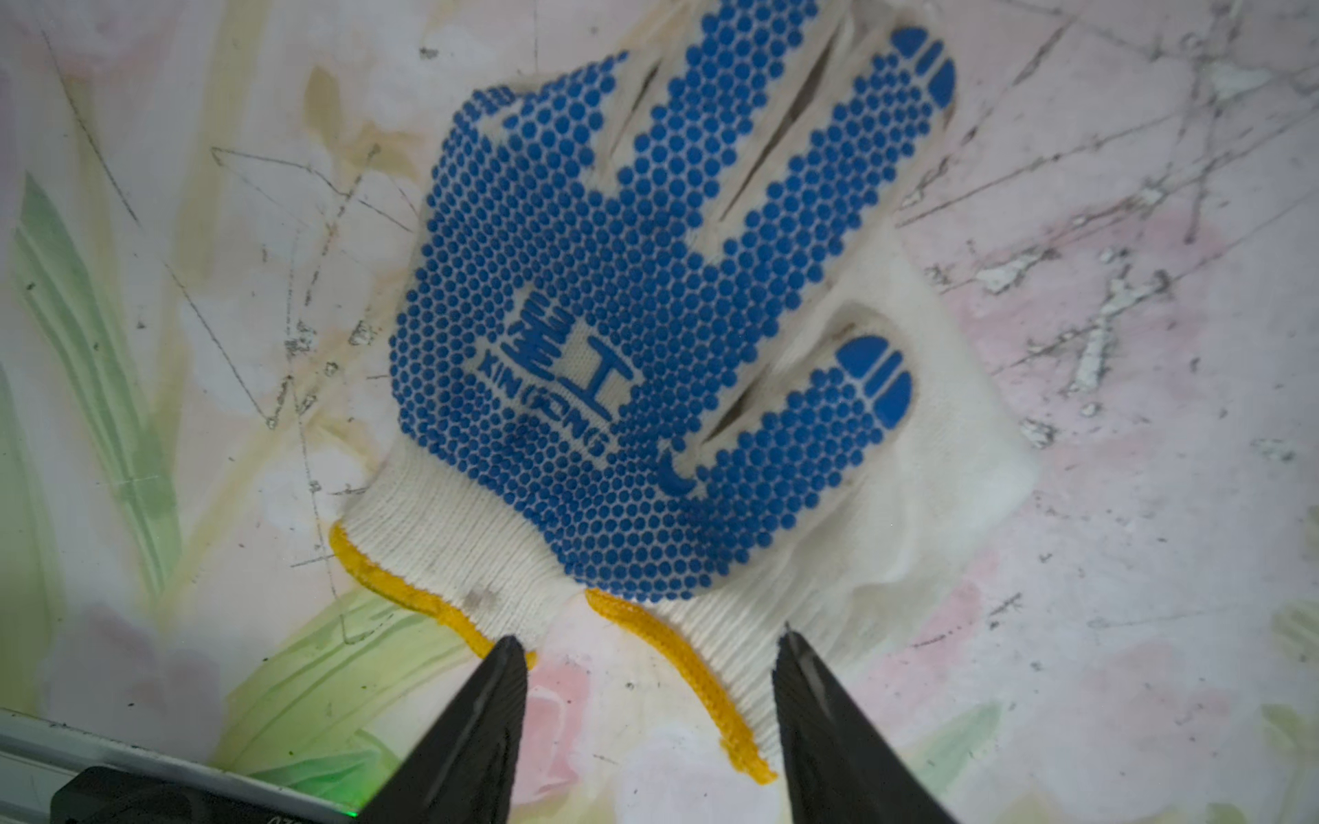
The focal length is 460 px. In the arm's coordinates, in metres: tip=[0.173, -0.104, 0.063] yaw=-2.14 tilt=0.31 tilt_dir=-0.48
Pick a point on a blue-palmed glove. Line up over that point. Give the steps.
Blue-palmed glove: pixel (670, 358)
Where the gripper would land: (654, 581)
Offset right in the picture ≈ 0.004 m
Offset up in the picture ≈ 0.056 m
Picture right, in the arm's axes = (cos(yaw), sin(yaw)) = (cos(-2.14), sin(-2.14)) = (-0.539, -0.842)
Picture up, in the arm's axes = (-sin(yaw), cos(yaw)) = (0.842, -0.539)
Move = offset right × picture right + offset up × picture up = 0.004 × (-0.539, -0.842) + 0.056 × (0.842, -0.539) = (0.045, -0.034) m
New position = tip + move = (0.173, -0.104) + (0.045, -0.034) = (0.218, -0.138) m
Length of the move = √(0.045² + (-0.034)²) = 0.056 m
Lined up before moving (within 0.02 m)? 0.056 ≥ 0.02, so no
